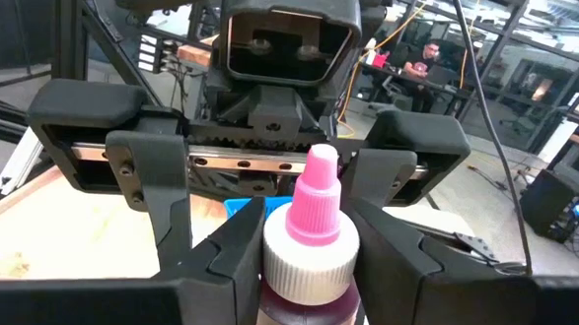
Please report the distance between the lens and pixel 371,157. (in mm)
134 millimeters
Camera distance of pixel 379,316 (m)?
0.080 meters
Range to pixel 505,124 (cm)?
475.5 centimeters
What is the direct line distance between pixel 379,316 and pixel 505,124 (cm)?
566.8 centimeters
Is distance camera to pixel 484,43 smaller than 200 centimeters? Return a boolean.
False
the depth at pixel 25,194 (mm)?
398 millimeters
